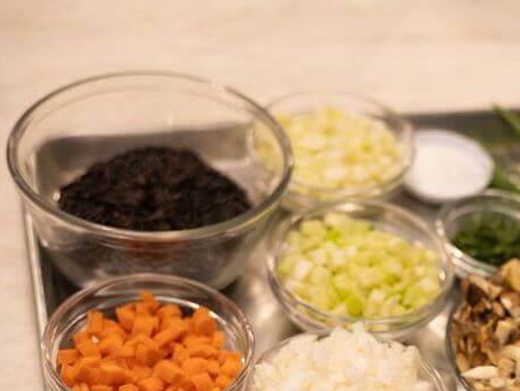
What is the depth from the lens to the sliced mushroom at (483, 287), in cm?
89.3
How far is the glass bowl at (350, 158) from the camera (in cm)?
102.6
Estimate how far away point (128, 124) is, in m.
0.948
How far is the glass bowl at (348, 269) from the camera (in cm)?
91.8
